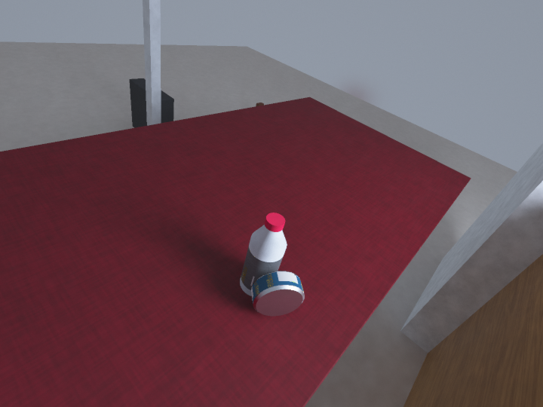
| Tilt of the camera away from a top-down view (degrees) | 53 |
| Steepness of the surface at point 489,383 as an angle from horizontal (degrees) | 90 |
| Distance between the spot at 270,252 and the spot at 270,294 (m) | 0.065 |
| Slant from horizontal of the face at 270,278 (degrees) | 29 |
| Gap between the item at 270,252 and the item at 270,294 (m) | 0.004 |
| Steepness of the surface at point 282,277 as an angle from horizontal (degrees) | 3 |
